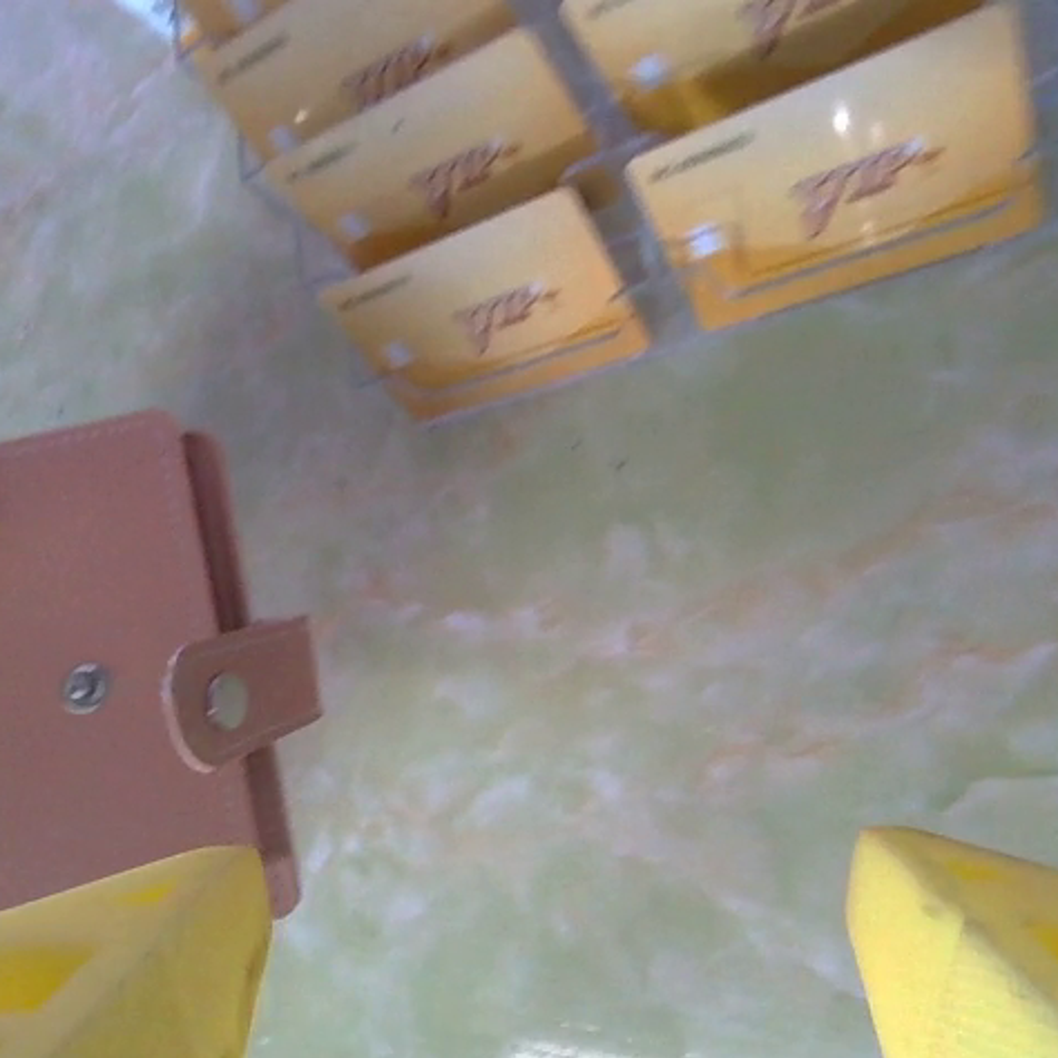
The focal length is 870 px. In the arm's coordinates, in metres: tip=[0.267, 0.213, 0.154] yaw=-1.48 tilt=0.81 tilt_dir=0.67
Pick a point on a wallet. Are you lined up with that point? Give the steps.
Wallet: pixel (65, 715)
Spot straight below the gripper: (845, 786)
Gap right in the image ≈ -0.115 m
Gap up in the image ≈ 0.019 m
Image right, in the arm's axes = (cos(yaw), sin(yaw)) = (cos(-1.48), sin(-1.48)) = (0.091, -0.996)
Image up, in the arm's axes = (-sin(yaw), cos(yaw)) = (0.996, 0.091)
Move = gap right × image right + gap up × image up = -0.115 × (0.091, -0.996) + 0.019 × (0.996, 0.091) = (0.008, 0.116) m
Target = tip + move = (0.267, 0.213) + (0.008, 0.116) = (0.275, 0.329) m
Distance to move = √(0.008² + 0.116²) = 0.116 m
Lined up (within 0.02 m)? 0.116 ≥ 0.02, so no
